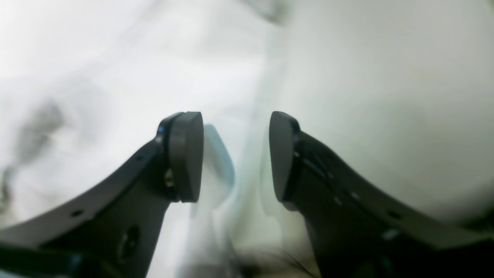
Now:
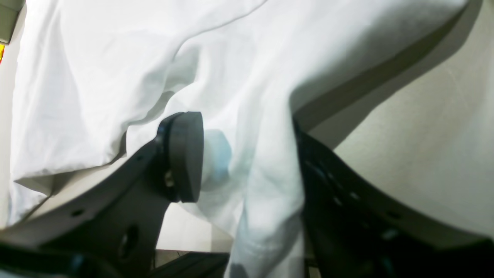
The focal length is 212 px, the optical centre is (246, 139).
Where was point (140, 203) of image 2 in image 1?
on the gripper
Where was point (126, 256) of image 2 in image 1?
on the gripper
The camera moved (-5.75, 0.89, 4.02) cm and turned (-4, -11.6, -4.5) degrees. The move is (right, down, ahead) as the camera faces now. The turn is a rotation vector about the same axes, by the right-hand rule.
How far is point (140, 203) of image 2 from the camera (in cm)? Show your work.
In image 1: it moves with the camera, so can't triangulate
Depth by eye ≈ 7.2 cm
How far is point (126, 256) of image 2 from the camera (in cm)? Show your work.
In image 1: it moves with the camera, so can't triangulate
Depth by eye ≈ 6.6 cm
